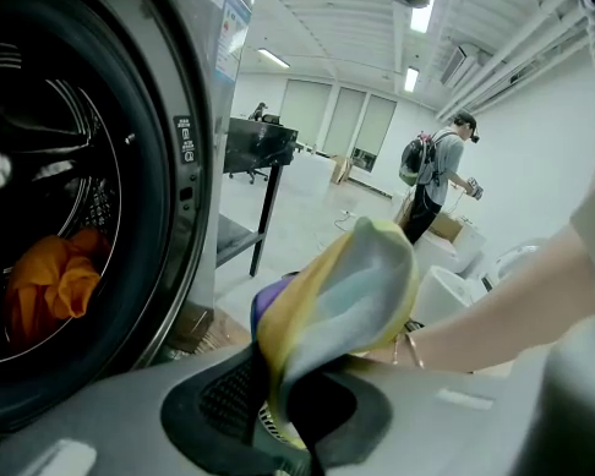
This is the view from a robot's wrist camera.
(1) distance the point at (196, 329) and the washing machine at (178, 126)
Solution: Measured point to point, the point at (196, 329) and the washing machine at (178, 126) are 42.6 cm apart.
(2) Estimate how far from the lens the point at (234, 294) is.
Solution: From the lens, the point at (234, 294) is about 97.9 cm away.
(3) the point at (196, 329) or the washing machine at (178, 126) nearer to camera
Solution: For the point at (196, 329) versus the washing machine at (178, 126), closer to the camera is the washing machine at (178, 126).
